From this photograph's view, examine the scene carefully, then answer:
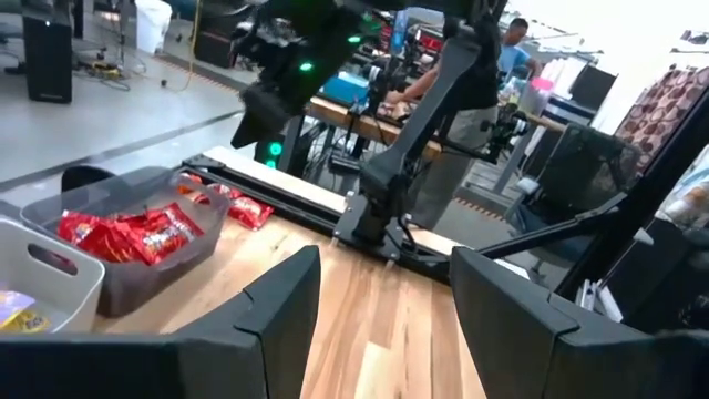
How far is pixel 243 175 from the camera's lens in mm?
726

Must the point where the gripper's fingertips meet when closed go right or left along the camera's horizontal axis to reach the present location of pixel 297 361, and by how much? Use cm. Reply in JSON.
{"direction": "left", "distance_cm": 2.3}

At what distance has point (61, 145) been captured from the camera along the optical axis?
7.280ft

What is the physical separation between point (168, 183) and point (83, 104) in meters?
3.030

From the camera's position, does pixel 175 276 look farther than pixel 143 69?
No

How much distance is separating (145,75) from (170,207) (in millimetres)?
4281

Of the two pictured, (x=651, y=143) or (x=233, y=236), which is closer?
(x=233, y=236)

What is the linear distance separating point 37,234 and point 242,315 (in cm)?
39.8

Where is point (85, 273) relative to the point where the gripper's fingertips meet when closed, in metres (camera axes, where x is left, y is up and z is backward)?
(0.264, -0.047, -0.223)

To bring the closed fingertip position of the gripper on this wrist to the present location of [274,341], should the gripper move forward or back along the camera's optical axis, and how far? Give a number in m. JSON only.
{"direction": "back", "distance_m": 0.048}

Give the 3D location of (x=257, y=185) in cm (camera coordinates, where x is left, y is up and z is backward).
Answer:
(19.8, 3.4, -71.7)

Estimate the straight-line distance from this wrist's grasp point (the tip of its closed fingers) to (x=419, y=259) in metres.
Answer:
0.560

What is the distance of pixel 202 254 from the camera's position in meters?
0.487

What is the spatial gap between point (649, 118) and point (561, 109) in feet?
2.335

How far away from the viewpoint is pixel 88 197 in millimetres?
436

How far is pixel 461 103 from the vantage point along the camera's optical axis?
1.958 ft

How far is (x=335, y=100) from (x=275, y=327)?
5.953 feet

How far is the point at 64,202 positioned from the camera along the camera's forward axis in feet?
1.351

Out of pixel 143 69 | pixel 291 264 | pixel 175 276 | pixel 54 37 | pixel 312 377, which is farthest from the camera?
pixel 143 69

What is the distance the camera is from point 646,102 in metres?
3.286

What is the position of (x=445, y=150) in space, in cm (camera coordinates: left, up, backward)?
(-44.1, 26.0, -178.0)

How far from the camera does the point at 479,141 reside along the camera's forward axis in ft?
5.706

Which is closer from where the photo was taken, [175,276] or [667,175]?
[175,276]

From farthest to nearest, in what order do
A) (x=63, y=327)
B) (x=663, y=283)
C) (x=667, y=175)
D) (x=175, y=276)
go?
(x=663, y=283), (x=667, y=175), (x=175, y=276), (x=63, y=327)

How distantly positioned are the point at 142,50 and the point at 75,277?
535.6 centimetres

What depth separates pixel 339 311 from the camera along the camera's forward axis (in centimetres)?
50.5

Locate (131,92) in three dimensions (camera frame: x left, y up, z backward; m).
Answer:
(2.139, 1.043, -3.376)
